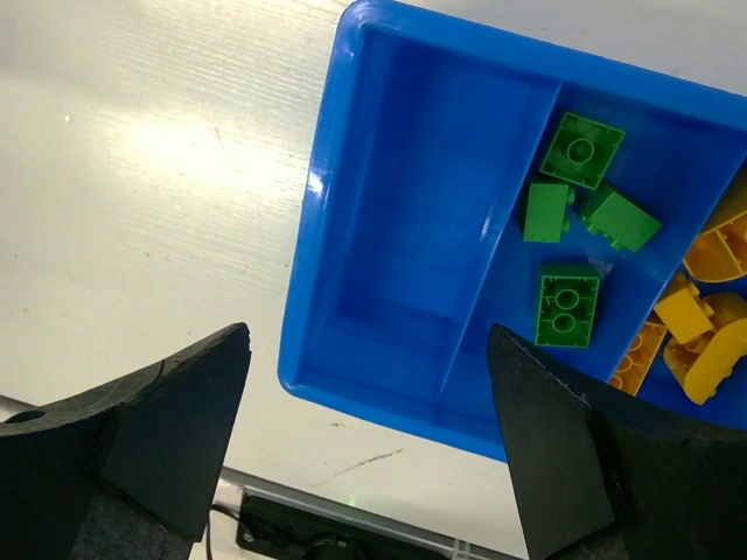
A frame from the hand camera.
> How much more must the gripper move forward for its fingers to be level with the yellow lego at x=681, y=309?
0.066 metres
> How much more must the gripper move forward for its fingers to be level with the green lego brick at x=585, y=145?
0.122 metres
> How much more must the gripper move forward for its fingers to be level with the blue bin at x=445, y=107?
0.156 metres
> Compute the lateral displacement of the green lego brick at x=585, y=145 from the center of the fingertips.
Right by 0.109 metres
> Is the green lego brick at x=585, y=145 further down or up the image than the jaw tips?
Up
